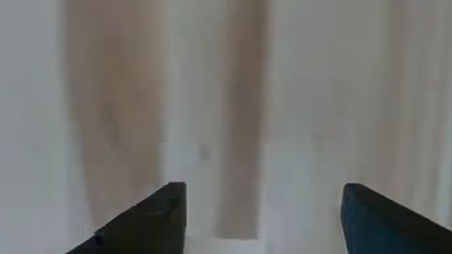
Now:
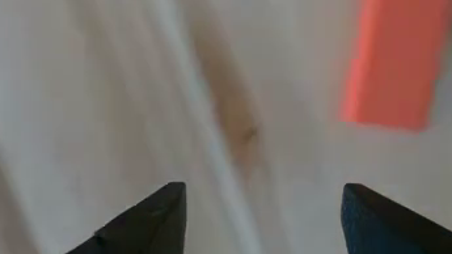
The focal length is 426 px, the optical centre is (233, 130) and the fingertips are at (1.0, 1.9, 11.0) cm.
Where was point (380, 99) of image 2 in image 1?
out of view
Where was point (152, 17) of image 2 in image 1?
[448, 60]
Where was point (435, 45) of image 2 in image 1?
out of view
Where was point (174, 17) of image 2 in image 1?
out of view
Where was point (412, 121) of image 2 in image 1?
out of view
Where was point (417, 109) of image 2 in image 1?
out of view
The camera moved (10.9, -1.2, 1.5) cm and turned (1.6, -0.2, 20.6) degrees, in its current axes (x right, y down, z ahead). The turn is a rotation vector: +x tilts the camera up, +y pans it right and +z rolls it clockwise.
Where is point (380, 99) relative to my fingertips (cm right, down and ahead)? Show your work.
Match in image 1: out of view, so can't triangulate
Depth by eye ≈ 16.4 cm
Right of the camera = (x - centre x) × depth / focal length = (380 - 233) × 16.4 / 426 = 5.7 cm
Down from the camera = (y - centre y) × depth / focal length = (99 - 130) × 16.4 / 426 = -1.2 cm
Offset = (right, down, depth) - fingertips = (5.7, -1.2, 16.4) - (1.0, 1.9, 11.0) = (4.7, -3.1, 5.4) cm
Between the fingers? no
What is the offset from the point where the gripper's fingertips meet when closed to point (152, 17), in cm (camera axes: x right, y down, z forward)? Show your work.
Match in image 1: (448, 60)
Lens distortion: small
With the camera's turn undone = (448, 60) rotated by (-1.6, 0.2, -20.6) degrees = (412, 1)
Disparity in x = 412 - 152 = 260 px
Pixels from centre = 412 - 233 = 179 px
Depth = (focal length × move right - pixels from centre × move ahead) / disparity = (426 × 10.9 - 179 × 1.5) / 260 = (4643.4 - 268.5) / 260 = 4374.9 / 260 = 16.8 cm
Right of the camera = (x - centre x) × depth / focal length = (152 - 233) × 16.8 / 426 = -3.2 cm
Down from the camera = (y - centre y) × depth / focal length = (17 - 130) × 16.8 / 426 = -4.5 cm
Offset = (right, down, depth) - fingertips = (-3.2, -4.5, 16.8) - (1.0, 1.9, 11.0) = (-4.2, -6.4, 5.8) cm
Between the fingers? no
